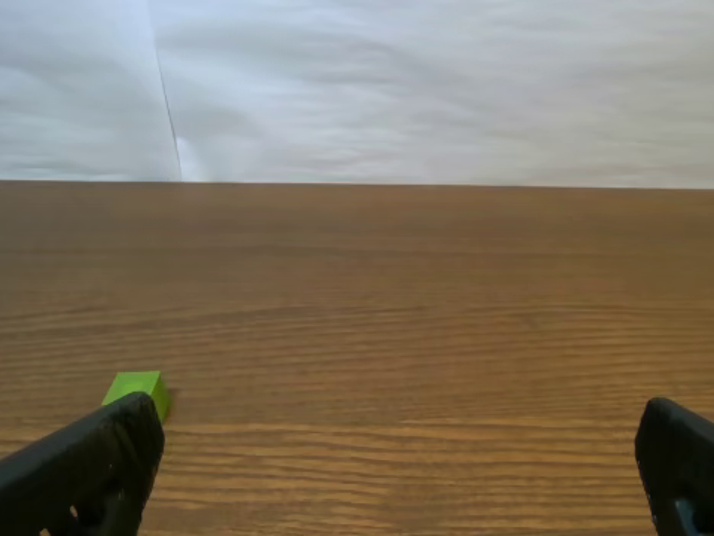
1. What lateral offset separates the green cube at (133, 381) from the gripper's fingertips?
left by 16.9 cm
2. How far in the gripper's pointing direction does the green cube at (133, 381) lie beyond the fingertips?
roughly 16.0 cm
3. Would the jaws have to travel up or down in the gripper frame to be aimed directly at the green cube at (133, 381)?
down
